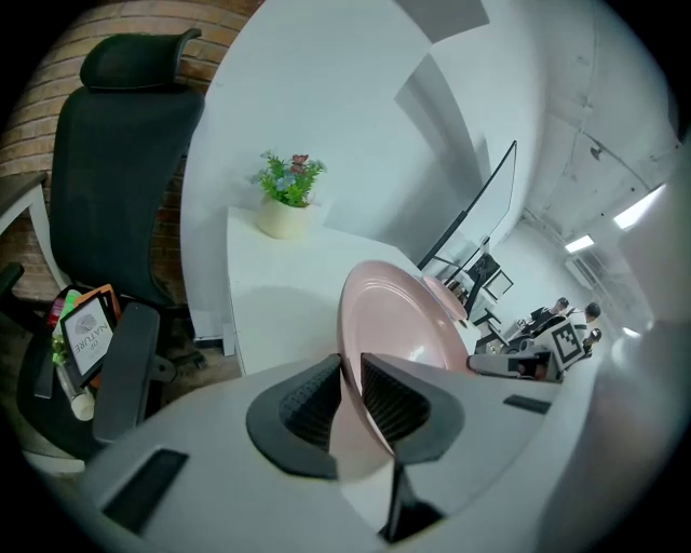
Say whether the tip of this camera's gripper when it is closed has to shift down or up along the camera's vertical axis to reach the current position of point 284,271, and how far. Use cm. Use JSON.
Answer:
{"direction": "up", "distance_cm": 6.0}

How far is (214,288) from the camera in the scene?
47.0cm

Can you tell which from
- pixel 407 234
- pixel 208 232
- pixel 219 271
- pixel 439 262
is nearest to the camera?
pixel 208 232

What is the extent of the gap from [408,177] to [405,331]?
0.911 meters

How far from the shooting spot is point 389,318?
0.180 meters

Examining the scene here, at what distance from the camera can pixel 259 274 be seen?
242 mm

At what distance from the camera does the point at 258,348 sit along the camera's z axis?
0.159m

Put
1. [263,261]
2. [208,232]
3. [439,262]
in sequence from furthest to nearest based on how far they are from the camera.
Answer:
[439,262], [208,232], [263,261]

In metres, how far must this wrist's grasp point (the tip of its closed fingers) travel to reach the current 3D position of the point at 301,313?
0.146

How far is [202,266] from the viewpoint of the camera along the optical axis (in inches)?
15.74

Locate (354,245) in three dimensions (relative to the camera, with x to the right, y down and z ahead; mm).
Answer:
(19, -102, 561)

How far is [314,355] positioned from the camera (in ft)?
0.633

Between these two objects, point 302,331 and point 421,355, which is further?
point 302,331

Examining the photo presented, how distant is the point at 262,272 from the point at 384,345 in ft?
0.700

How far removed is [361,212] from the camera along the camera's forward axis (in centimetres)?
83.1

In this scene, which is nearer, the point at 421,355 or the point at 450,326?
the point at 421,355

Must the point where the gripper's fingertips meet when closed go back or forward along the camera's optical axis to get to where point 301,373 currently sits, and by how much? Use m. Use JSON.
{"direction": "back", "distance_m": 0.031}

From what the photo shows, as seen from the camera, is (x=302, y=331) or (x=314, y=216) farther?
(x=314, y=216)

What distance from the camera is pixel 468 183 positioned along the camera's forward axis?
1104 millimetres

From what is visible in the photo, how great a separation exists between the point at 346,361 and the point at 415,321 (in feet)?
0.475

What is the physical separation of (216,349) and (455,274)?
2373 millimetres

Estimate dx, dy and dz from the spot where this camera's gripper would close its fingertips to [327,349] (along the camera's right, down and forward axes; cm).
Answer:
(-3.8, 4.9, 10.1)

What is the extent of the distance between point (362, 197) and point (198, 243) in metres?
0.702

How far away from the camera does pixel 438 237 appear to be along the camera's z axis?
1510 millimetres

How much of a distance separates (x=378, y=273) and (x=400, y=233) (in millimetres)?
1054

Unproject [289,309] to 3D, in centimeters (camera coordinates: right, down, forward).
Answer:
(-8.6, 5.0, 22.6)

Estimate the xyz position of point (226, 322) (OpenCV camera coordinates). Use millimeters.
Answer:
(-532, 205, 595)
